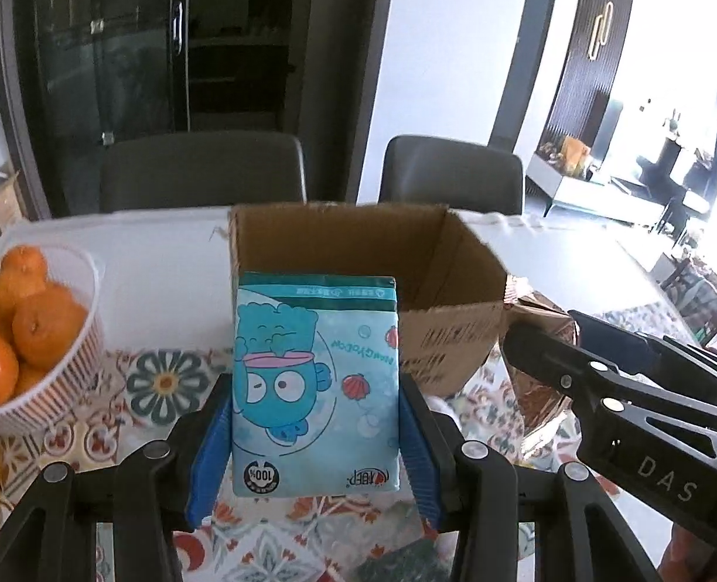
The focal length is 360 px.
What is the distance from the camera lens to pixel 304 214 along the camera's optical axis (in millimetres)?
338

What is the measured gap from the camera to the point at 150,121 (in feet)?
3.871

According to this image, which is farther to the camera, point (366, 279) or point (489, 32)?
point (489, 32)

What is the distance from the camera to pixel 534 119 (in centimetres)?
247.9

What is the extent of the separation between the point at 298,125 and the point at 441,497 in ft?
5.539

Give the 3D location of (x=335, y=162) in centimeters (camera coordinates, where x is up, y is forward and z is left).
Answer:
(62.9, 168.5, 10.0)

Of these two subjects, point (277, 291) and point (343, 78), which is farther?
point (343, 78)

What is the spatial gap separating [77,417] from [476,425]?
1.413ft

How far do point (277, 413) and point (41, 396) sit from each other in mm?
295

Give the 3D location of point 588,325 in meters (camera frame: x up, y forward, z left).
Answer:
(-0.017, 0.157, -0.119)

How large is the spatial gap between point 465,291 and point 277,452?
0.311m

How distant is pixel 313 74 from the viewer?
4.460 feet

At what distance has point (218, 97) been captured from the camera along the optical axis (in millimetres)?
2629

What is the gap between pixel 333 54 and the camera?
1309mm

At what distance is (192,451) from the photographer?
0.073 m

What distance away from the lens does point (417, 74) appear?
4.055ft

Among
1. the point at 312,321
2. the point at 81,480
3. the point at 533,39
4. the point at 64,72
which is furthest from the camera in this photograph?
the point at 533,39
